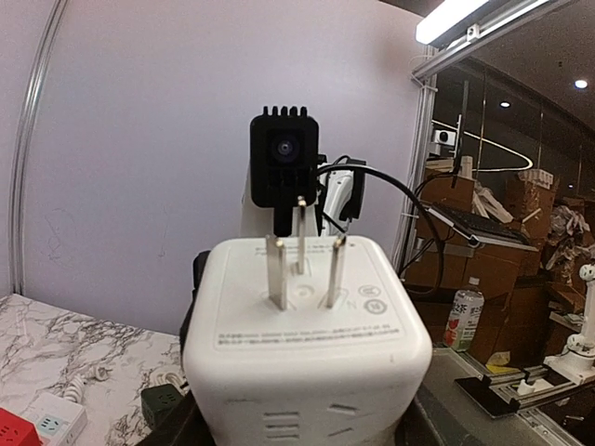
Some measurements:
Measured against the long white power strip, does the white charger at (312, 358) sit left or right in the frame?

right

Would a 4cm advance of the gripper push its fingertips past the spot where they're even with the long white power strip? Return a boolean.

false

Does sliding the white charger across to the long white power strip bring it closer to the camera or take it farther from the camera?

farther

